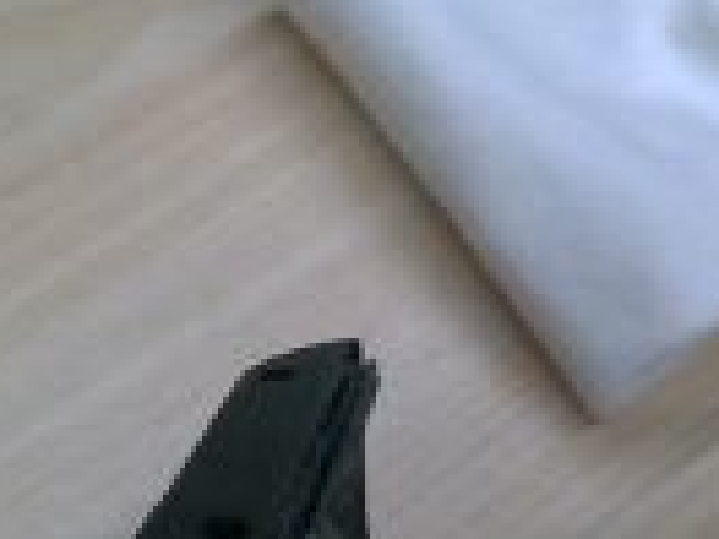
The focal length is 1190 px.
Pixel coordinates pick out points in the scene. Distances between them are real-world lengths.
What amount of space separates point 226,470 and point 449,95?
0.076 m

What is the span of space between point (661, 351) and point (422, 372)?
28mm

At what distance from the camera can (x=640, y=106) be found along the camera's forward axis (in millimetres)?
146

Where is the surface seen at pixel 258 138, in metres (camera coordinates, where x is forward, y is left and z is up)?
(0.159, 0.012, 0.017)

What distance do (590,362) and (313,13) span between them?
6.0 cm

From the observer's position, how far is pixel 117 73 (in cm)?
16.5

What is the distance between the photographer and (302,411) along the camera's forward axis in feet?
0.297

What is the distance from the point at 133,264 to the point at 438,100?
0.042 metres

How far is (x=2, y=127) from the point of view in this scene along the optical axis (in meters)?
0.159

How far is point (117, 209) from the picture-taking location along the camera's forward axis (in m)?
0.152

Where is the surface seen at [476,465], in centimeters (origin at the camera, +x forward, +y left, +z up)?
(13.2, -1.3, -2.2)

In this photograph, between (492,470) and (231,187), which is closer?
(492,470)

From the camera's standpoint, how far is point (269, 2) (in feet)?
0.571

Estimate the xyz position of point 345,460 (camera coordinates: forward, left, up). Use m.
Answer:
(0.090, 0.001, -0.015)

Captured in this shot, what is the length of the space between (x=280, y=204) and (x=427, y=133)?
21 mm

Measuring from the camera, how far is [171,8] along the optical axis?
17.3cm

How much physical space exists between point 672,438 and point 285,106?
0.222ft

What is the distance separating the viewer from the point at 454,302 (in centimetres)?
14.5

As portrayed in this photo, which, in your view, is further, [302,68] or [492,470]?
[302,68]

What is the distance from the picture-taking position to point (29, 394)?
136 millimetres
